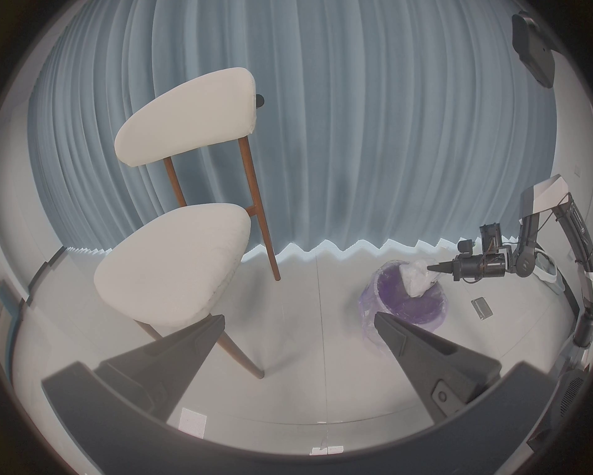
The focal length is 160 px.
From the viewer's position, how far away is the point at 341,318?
1.926 feet

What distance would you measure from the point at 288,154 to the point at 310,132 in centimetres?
14.0

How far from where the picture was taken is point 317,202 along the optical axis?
2.416ft

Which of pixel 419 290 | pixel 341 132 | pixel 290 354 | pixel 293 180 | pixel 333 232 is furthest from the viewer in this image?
pixel 333 232

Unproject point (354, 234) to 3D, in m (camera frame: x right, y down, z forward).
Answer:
(0.315, -0.016, 0.845)

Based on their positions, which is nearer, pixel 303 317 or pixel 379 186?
pixel 303 317

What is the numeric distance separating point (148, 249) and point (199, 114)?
341 millimetres

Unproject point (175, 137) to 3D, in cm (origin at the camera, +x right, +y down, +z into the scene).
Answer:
(-34.0, -27.9, 33.9)

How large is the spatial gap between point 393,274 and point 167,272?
60.2 cm

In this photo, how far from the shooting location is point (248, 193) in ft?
2.440

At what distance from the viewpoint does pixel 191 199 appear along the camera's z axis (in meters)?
0.665

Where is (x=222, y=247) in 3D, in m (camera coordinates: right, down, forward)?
(-0.130, 0.018, 0.269)

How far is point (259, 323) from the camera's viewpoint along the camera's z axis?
58.9 centimetres

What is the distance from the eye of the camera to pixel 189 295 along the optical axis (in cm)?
19.5

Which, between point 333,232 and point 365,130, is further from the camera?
point 333,232

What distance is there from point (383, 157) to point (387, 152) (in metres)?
0.026

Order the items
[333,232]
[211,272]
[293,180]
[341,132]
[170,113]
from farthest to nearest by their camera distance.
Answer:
[333,232] > [293,180] > [341,132] > [170,113] > [211,272]

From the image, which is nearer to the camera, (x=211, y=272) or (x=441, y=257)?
(x=211, y=272)

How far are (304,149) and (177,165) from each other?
53.5cm

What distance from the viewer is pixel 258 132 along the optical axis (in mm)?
530

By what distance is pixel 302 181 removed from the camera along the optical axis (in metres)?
0.642

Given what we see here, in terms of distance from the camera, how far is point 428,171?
0.596 meters

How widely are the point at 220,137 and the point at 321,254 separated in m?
0.729
